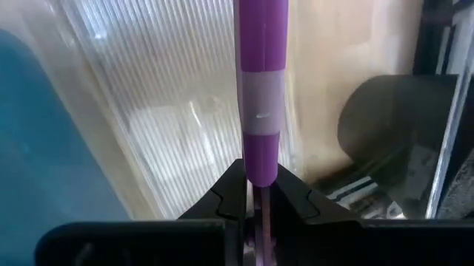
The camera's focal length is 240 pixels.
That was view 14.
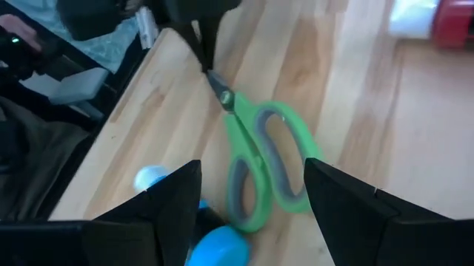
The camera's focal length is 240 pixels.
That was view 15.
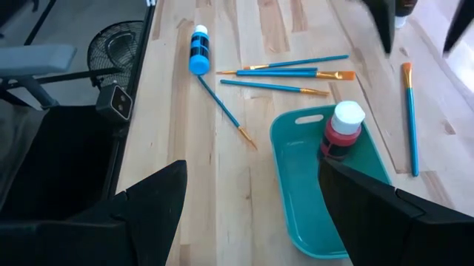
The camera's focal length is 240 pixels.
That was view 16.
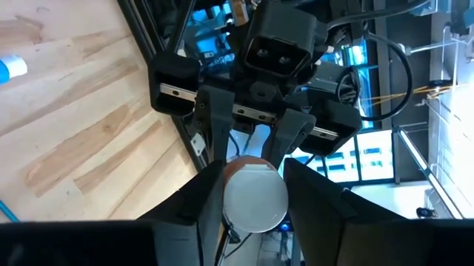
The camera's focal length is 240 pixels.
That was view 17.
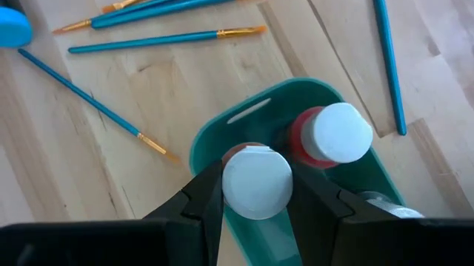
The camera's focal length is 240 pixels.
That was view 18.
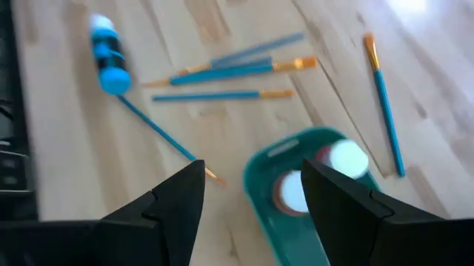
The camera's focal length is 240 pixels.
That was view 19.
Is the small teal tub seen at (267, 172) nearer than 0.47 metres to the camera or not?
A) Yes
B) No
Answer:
A
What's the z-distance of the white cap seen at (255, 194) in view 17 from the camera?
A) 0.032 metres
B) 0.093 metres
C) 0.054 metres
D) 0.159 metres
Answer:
B
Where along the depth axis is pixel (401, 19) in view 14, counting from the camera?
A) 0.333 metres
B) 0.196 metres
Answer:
B
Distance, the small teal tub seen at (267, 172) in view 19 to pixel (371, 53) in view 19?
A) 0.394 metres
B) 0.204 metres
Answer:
B
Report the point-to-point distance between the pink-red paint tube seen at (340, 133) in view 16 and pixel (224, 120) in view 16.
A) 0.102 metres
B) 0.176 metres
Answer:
B
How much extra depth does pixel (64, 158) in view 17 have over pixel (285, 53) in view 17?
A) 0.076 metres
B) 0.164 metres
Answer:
B
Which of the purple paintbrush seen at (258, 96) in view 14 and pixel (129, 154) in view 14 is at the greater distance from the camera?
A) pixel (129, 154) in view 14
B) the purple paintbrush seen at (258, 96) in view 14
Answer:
A
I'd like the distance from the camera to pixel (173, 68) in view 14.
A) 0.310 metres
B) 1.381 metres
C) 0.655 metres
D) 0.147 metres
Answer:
D
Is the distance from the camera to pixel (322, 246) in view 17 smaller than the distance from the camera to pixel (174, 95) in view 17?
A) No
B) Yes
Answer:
B
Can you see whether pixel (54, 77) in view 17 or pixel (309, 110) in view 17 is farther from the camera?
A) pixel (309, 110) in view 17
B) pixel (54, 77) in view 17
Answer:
B
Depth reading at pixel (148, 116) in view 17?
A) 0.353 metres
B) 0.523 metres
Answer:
B
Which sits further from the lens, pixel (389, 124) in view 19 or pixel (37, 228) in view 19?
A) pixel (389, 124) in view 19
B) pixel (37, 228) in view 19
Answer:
A
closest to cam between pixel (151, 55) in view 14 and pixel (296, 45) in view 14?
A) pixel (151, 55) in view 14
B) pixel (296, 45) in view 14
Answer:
A
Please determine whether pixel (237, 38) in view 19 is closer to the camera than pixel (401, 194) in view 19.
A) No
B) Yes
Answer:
A
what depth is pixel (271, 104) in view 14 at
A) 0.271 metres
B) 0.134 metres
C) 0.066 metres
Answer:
C
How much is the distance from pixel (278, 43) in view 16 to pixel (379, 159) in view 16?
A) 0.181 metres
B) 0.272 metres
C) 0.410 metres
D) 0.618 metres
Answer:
B
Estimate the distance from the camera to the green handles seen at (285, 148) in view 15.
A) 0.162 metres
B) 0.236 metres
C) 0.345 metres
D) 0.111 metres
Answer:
A
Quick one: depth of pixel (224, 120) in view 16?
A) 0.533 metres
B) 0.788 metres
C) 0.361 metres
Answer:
C
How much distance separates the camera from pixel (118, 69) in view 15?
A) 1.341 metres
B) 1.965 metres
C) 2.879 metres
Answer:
B
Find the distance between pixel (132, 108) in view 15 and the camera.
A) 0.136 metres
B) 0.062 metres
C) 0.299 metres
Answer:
C
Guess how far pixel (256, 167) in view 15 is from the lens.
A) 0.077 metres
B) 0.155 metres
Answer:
B
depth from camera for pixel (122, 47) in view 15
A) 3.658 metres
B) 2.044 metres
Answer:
B
